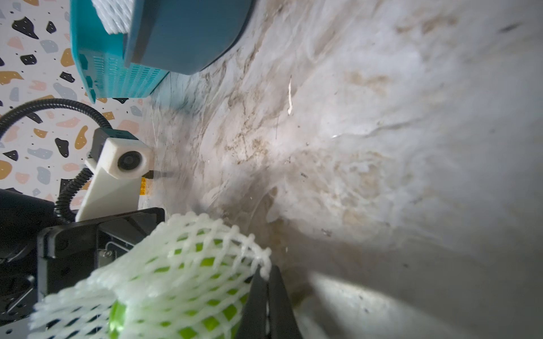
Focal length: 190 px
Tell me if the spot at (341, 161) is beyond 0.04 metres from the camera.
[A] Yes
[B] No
A
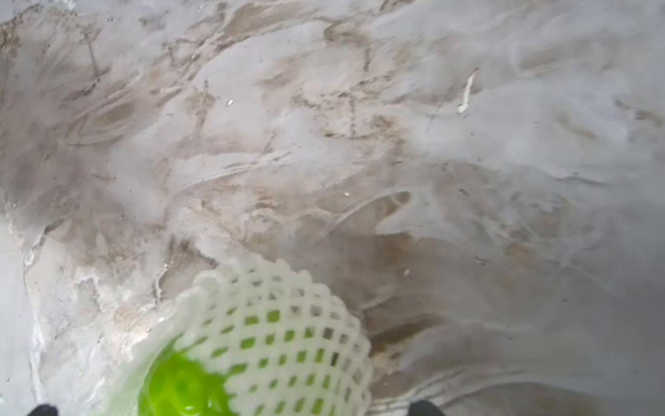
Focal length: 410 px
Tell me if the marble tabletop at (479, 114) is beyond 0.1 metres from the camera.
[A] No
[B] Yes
B
